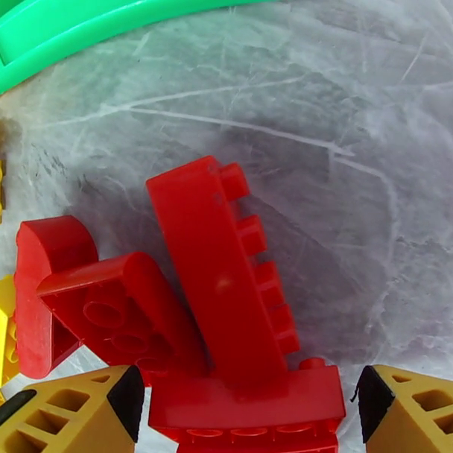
Operator: Compute the distance between the fingertips and the bottom red brick at x=195, y=410. (Unit: centimetres) No need to be exact. Answer in a sentence.
Robot: The Euclidean distance from the gripper fingertips to the bottom red brick at x=195, y=410 is 2 cm.
